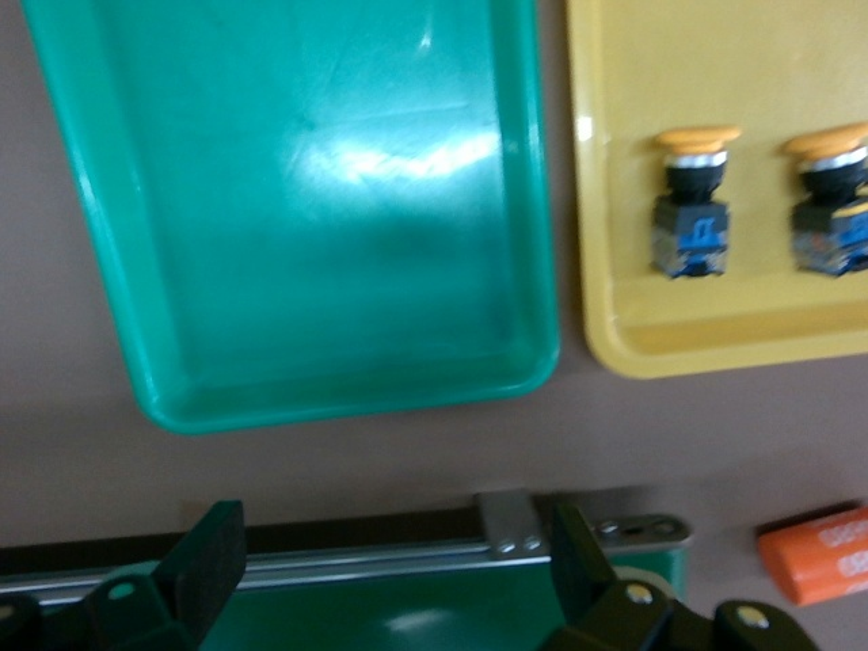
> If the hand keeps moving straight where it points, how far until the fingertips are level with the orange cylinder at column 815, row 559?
approx. 16.0 centimetres
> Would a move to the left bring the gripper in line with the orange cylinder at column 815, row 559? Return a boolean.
false
